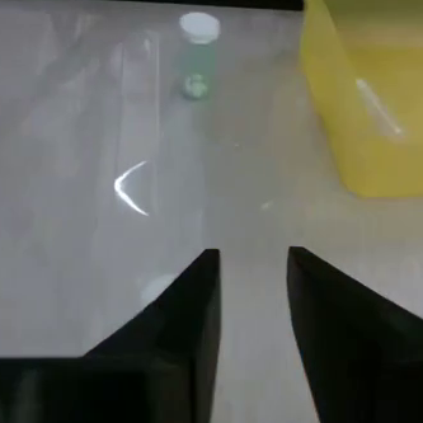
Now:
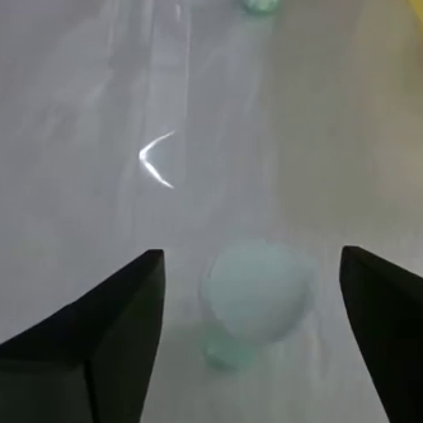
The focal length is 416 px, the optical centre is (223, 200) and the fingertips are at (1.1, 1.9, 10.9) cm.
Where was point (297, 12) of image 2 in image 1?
[223, 97]
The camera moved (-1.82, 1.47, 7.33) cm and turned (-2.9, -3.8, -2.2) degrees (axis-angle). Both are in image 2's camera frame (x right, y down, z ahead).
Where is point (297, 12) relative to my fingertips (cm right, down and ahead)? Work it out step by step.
Same point in image 1: (223, 97)
Lens distortion: small
Corrected for the turn = (223, 97) rotated by (2.9, 3.8, 2.2) degrees = (255, 75)
Disparity in y = 75 - 12 = 63 px
Pixels from centre = 75 - 200 = -125 px
Depth = (focal length * move down - pixels from centre * move ahead) / disparity = (416 * 1.47 - (-125) * 7.33) / 63 = (611.52 - (-916.25)) / 63 = 1527.77 / 63 = 24.3 cm
Right of the camera = (x - centre x) * depth / focal length = (297 - 223) * 24.3 / 416 = 4.3 cm
Down from the camera = (y - centre y) * depth / focal length = (12 - 200) * 24.3 / 416 = -11.0 cm
From the fingertips = (right, down, depth) - fingertips = (4.3, -11.0, 24.3) - (1.1, 1.9, 10.9) = (3.2, -12.9, 13.4) cm
Between the fingers? no
